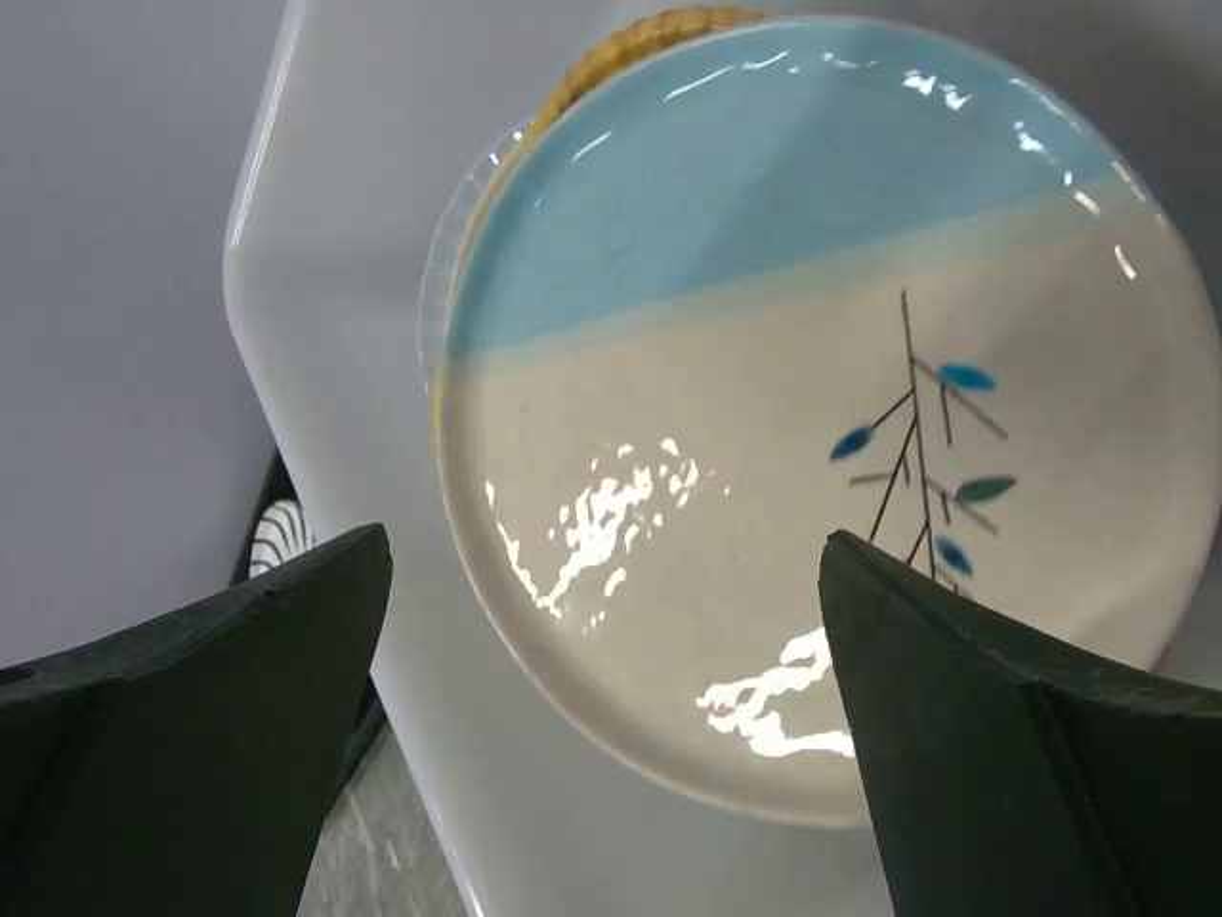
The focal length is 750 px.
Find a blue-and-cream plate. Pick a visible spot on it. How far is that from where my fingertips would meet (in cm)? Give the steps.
Where the fingertips would meet: pixel (598, 548), depth ≈ 14.9 cm
Blue-and-cream plate: pixel (821, 277), depth ≈ 18.4 cm
Ahead = object depth - fingertip depth = 18.4 - 14.9 = 3.5 cm
Right of the fingertips ≈ 5.4 cm
Down from the fingertips ≈ -6.2 cm
Distance = sqrt(ahead^2 + right^2 + down^2) = sqrt(3.5^2 + 5.4^2 + (-6.2)^2) = 8.9 cm
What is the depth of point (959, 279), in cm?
16.9
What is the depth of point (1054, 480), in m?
0.163
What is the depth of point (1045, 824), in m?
0.068
